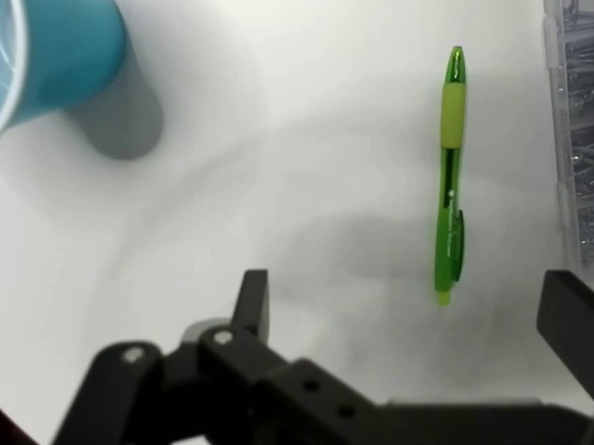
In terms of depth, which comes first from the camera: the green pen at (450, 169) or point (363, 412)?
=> That's point (363, 412).
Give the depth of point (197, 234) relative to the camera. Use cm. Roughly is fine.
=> That's 28 centimeters.
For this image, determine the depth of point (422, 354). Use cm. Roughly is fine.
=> Maybe 29 centimeters.
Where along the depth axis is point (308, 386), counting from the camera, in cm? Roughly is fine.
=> It's roughly 9 centimeters from the lens.
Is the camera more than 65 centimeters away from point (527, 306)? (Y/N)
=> N.
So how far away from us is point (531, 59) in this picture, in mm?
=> Around 240 millimeters.
